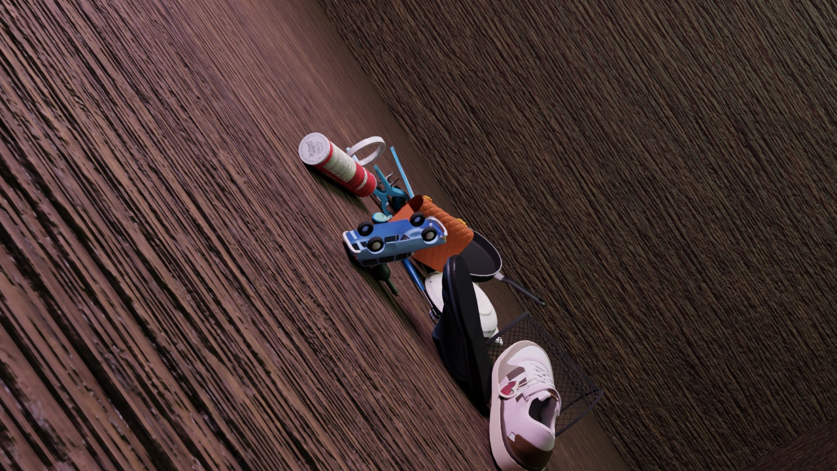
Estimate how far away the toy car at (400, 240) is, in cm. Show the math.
Edges: (345, 250), (443, 225)
Real span parallel to the image plane: about 14.9 cm
Span in pixels = sqrt((443 - 345)^2 + (250 - 225)^2) = 101 px
Focal length: about 600 px
Depth = focal length * real span / span in pixels = 600 * 14.9 / 101 = 88.5 cm
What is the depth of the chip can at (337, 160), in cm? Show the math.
Edges: (302, 139), (371, 194)
Real span parallel to the image plane: about 15.2 cm
Span in pixels = sqrt((371 - 302)^2 + (194 - 139)^2) = 88 px
Depth = focal length * real span / span in pixels = 600 * 15.2 / 88 = 103.6 cm
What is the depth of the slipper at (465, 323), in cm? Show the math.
Edges: (448, 258), (484, 410)
Real span parallel to the image plane: about 26.0 cm
Span in pixels = sqrt((484 - 448)^2 + (410 - 258)^2) = 156 px
Depth = focal length * real span / span in pixels = 600 * 26.0 / 156 = 100.0 cm
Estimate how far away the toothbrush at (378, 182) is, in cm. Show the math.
Edges: (350, 147), (385, 208)
Real span parallel to the image plane: about 15.3 cm
Span in pixels = sqrt((385 - 350)^2 + (208 - 147)^2) = 70 px
Depth = focal length * real span / span in pixels = 600 * 15.3 / 70 = 131.1 cm
